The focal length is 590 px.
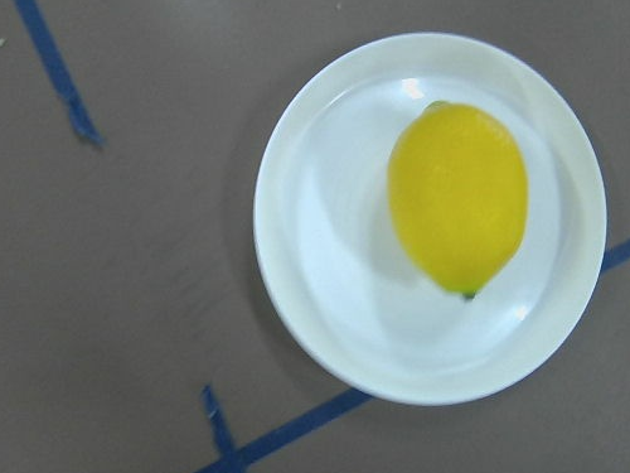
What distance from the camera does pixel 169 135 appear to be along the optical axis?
303 mm

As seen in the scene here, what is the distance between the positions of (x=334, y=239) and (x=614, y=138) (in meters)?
0.171

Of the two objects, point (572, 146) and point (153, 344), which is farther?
point (572, 146)

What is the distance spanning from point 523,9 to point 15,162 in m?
0.282

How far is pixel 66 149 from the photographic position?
0.976 feet

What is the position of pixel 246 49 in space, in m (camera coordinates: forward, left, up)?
(0.312, 0.036, 0.097)

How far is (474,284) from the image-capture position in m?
0.279

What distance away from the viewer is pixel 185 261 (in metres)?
0.296

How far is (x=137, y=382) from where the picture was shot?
11.34 inches

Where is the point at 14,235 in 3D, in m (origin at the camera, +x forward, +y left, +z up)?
(0.291, 0.147, 0.000)

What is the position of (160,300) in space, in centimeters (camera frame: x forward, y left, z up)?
(29.3, 7.7, -3.2)

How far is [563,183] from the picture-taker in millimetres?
315

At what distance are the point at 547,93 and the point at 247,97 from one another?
16.0cm

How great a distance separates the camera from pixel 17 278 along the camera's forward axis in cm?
28.8

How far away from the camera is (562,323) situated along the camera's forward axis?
30.5cm

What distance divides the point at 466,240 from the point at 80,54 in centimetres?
21.3

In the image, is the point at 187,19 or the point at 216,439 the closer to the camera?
the point at 216,439

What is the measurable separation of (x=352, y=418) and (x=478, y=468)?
72 mm

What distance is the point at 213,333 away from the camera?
0.294m

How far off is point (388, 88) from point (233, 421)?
7.42 inches

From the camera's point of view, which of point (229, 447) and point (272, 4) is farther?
point (272, 4)
